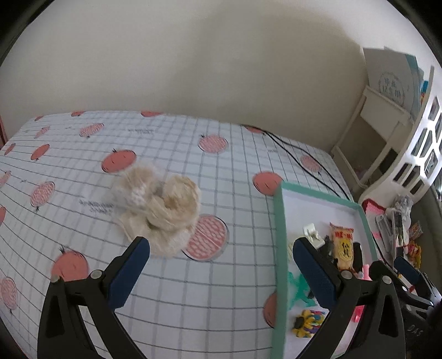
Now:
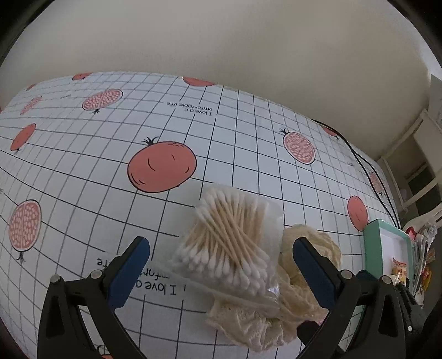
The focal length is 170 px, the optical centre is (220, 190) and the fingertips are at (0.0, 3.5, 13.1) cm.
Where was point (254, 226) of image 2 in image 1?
[145, 176]
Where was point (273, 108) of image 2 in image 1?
[200, 122]
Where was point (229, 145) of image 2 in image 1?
[157, 148]
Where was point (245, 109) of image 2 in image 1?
[177, 127]
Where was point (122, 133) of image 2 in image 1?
[100, 147]
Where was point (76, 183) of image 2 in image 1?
[75, 171]
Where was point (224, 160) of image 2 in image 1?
[151, 156]
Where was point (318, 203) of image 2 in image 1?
[216, 176]
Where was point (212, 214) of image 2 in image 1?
[130, 174]
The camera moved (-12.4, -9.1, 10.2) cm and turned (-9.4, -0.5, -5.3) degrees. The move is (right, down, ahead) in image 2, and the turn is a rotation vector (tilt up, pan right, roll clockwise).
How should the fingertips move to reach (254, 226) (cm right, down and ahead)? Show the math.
Same point in image 1: (145, 176)
Lens distortion: too large to triangulate
Depth ≈ 11.3 cm
Right of the camera = (x − centre x) × depth ÷ focal length = (254 − 220) × 11.3 ÷ 170 = 2.3 cm
Down from the camera = (y − centre y) × depth ÷ focal length = (226 − 190) × 11.3 ÷ 170 = 2.4 cm
From the fingertips = (right, down, depth) − fingertips = (2.3, 2.4, 11.3) − (0.0, 3.5, 13.1) = (2.3, -1.1, -1.8) cm
Between the fingers? maybe
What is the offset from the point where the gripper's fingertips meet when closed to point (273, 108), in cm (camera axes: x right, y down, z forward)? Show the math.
Same point in image 1: (200, 122)
Lens distortion: too large to triangulate
Depth ≈ 27.4 cm
Right of the camera ≈ 9.8 cm
Down from the camera ≈ -14.8 cm
From the fingertips = (right, down, depth) − fingertips = (9.8, -14.8, 27.4) − (0.0, 3.5, 13.1) = (9.8, -18.3, 14.3) cm
Between the fingers? no
